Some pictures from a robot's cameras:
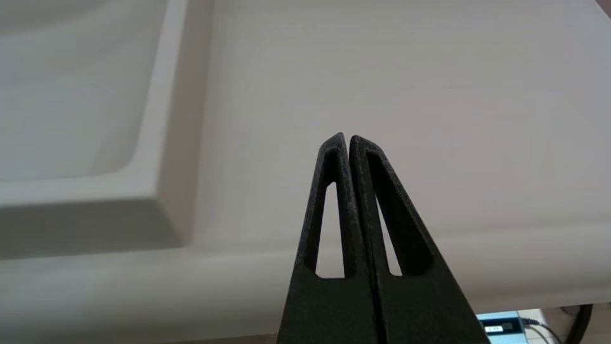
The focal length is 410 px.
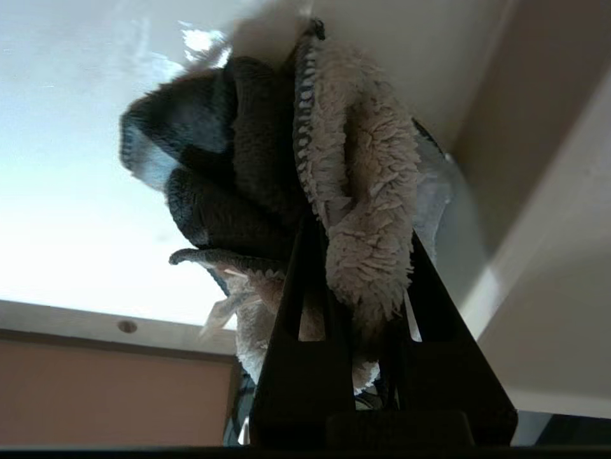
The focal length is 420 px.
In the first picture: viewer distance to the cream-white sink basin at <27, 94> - 384 mm
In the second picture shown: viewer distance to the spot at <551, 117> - 135 mm
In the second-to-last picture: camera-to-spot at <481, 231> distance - 245 mm
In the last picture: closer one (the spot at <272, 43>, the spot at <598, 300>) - the spot at <272, 43>
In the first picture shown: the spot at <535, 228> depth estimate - 245 mm
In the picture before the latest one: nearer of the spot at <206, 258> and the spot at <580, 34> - the spot at <206, 258>
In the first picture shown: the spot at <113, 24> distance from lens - 413 mm
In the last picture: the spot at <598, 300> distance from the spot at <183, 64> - 267 mm
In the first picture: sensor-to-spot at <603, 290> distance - 247 mm
